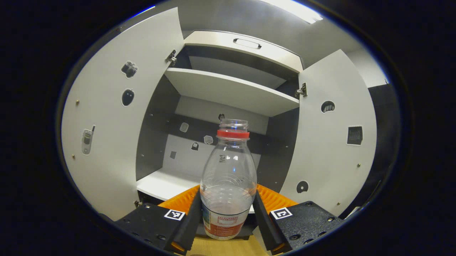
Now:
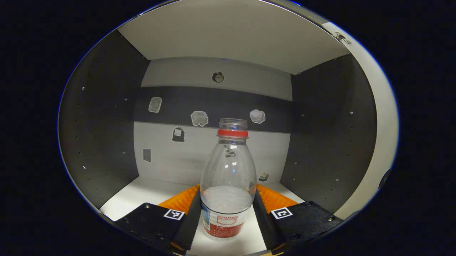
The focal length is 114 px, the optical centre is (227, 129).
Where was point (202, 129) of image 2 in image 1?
[208, 145]
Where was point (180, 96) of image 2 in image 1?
[199, 125]
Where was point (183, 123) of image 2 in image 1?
[199, 141]
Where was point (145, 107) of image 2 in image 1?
[177, 127]
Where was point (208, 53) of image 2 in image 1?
[218, 101]
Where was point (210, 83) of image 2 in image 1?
[217, 120]
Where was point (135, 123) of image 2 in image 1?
[169, 135]
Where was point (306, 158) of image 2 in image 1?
[265, 169]
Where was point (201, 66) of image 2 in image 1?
[213, 108]
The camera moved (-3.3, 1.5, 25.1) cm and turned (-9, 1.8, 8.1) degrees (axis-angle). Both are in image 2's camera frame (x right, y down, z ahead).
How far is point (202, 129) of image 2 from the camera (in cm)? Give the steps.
Match in image 1: (208, 145)
Lens distortion: small
With the camera's turn undone = (208, 145) rotated by (9, -1.8, -8.1) degrees = (206, 130)
Shift in x = 206 − 202 = 4 px, too small to triangulate
Estimated depth ≈ 28.5 cm
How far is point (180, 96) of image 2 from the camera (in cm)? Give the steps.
Match in image 1: (199, 125)
Lens distortion: too large to triangulate
Estimated depth ≈ 26.9 cm
